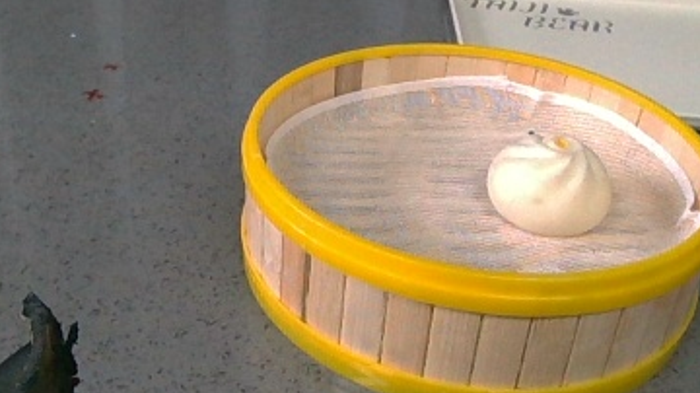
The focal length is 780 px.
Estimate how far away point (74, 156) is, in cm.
44.8
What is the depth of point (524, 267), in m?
0.329
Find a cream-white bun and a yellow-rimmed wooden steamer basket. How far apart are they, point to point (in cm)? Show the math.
Cream-white bun: at (549, 185), depth ≈ 34.7 cm
Yellow-rimmed wooden steamer basket: at (477, 339), depth ≈ 27.9 cm
Gap across the image ≈ 7.2 cm
Depth gap = 34.7 - 27.9 = 6.8 cm
Distance = √(gap across the image² + depth gap²) = √(7.2² + 6.8²) = 9.9 cm
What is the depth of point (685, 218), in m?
0.340
